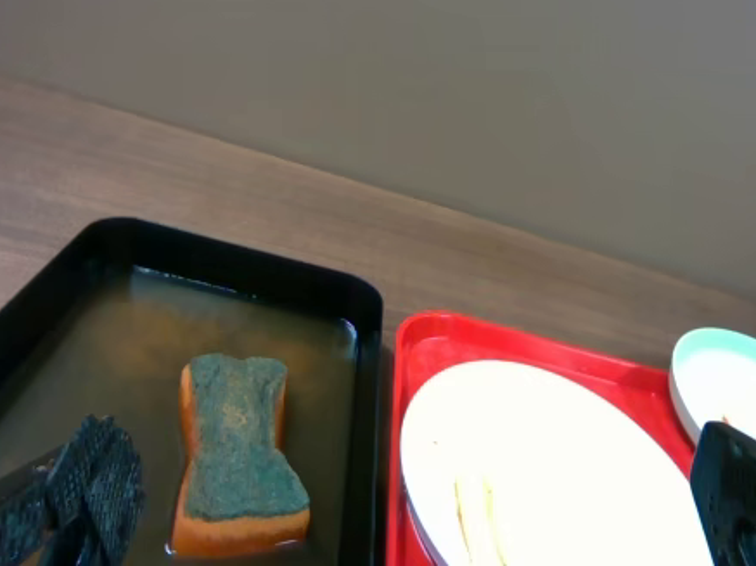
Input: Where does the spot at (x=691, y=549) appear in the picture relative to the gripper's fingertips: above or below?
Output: below
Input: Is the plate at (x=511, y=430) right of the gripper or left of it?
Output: right
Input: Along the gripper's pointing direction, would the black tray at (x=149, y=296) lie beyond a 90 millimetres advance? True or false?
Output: true
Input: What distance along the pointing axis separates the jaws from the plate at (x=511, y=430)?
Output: 201 millimetres
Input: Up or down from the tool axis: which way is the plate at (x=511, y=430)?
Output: down
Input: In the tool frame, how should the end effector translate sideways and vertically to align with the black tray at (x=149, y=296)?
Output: 167 millimetres to the left, 106 millimetres down
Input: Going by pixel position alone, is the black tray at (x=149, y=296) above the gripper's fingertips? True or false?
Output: true
